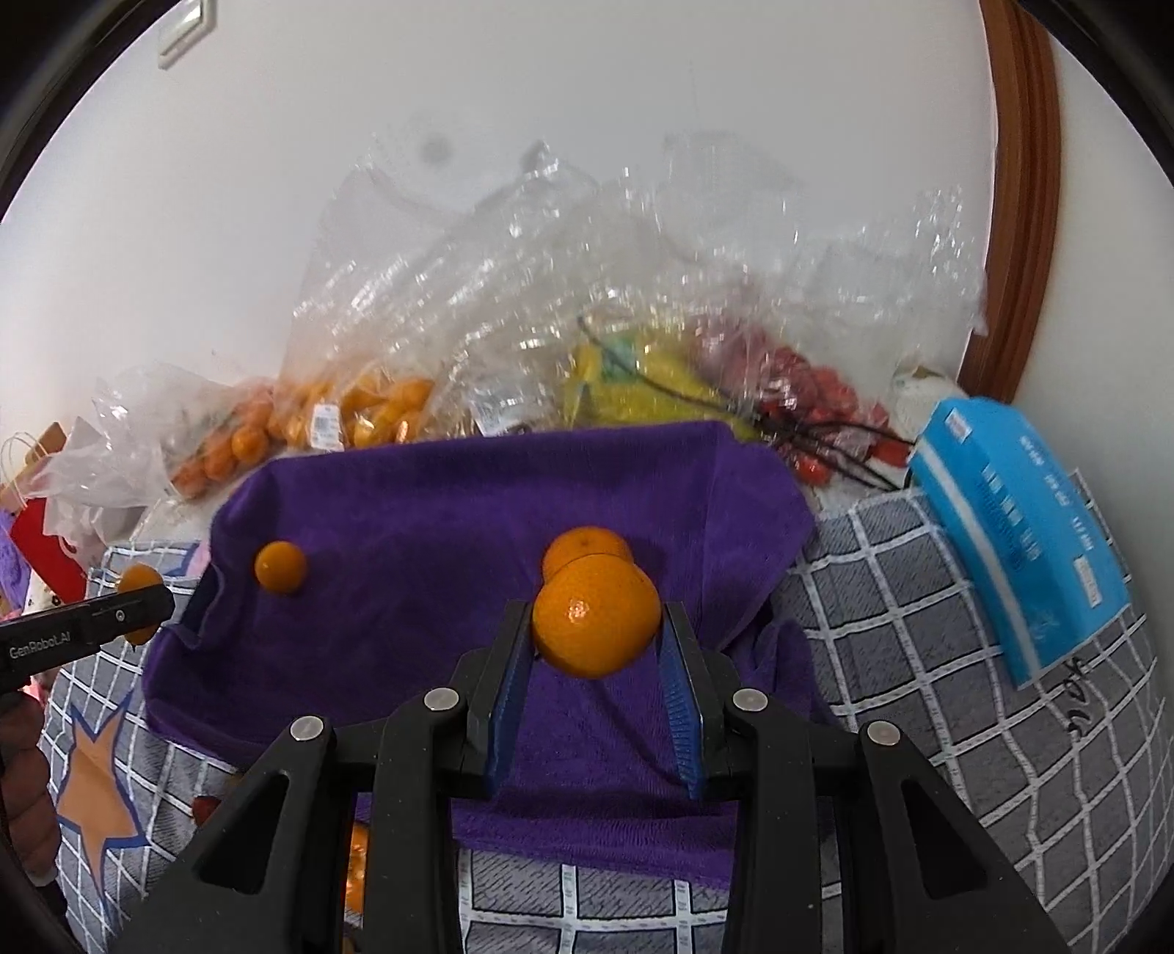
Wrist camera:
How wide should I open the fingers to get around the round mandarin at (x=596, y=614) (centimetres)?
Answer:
3.2 cm
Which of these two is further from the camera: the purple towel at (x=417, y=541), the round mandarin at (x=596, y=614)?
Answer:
the purple towel
